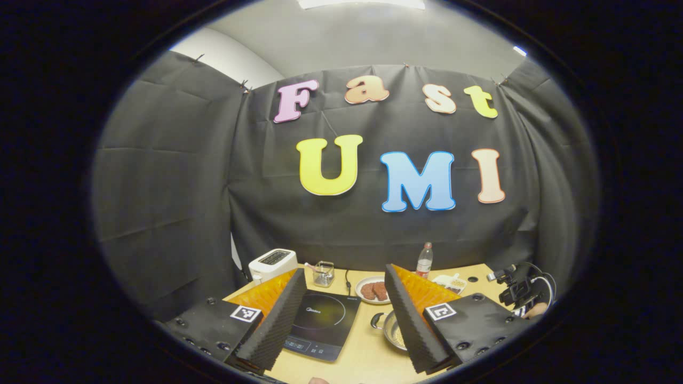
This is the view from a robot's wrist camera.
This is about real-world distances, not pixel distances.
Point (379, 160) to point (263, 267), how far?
roughly 763 millimetres
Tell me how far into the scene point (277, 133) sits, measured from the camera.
roughly 973 millimetres
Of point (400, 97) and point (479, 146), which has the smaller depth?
point (479, 146)
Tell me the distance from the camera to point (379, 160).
roughly 810 millimetres
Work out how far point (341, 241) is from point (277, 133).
roughly 838 millimetres
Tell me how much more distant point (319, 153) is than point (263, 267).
roughly 294 millimetres
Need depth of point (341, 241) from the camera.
roughly 865 millimetres
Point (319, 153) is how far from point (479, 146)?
roughly 894 millimetres
